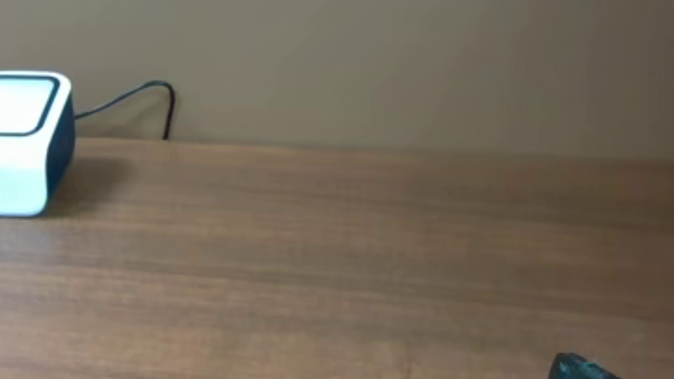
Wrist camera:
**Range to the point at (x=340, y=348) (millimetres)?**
Around 373 millimetres.

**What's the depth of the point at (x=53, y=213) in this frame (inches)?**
Around 18.6 inches.

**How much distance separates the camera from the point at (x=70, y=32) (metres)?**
Around 0.563 metres.

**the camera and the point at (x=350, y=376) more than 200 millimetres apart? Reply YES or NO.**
YES.

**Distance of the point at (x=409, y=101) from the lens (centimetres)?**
Around 61.9 centimetres.

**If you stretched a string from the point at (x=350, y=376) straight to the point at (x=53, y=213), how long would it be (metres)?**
Around 0.281 metres.

